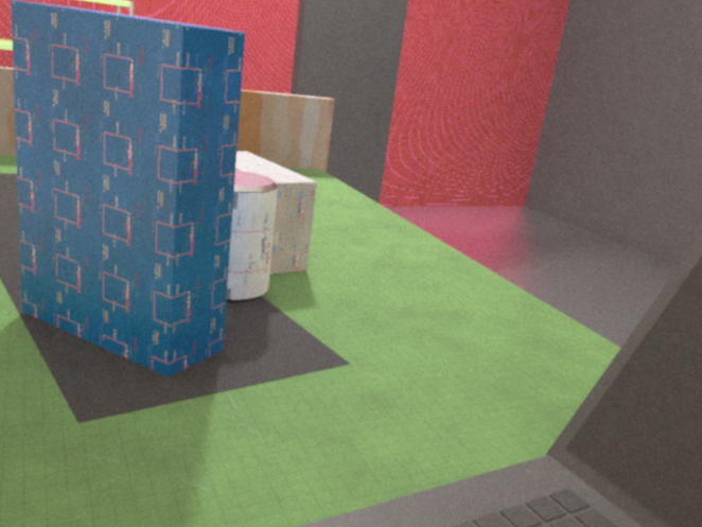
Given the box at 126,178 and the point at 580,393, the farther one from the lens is the point at 580,393.
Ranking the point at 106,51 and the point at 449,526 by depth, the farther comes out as the point at 106,51.
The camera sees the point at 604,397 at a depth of 41.3 cm.
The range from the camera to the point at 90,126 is 45.4 cm.
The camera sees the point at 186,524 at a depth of 33.8 cm.
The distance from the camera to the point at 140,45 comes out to 41.7 cm.
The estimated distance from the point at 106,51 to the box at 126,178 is 8.2 cm.
